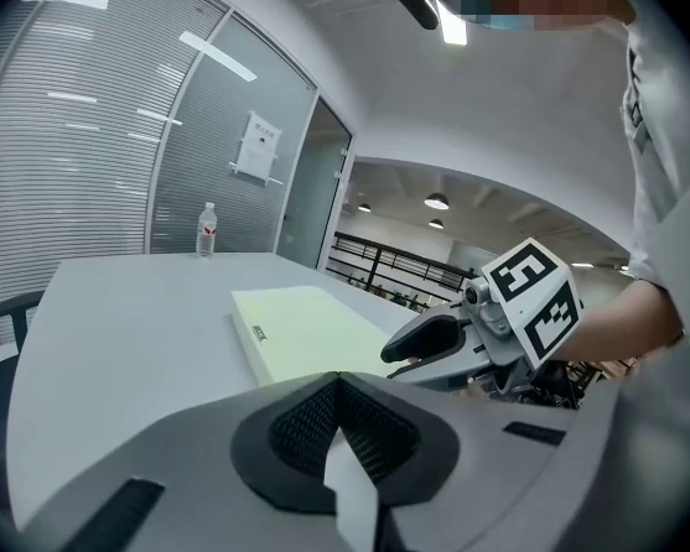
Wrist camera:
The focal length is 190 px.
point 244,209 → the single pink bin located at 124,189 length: can't see any single pink bin
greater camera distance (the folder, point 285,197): point 285,197
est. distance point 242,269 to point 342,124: 2.26 metres
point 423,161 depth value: 1.99 metres
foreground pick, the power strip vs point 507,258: not found
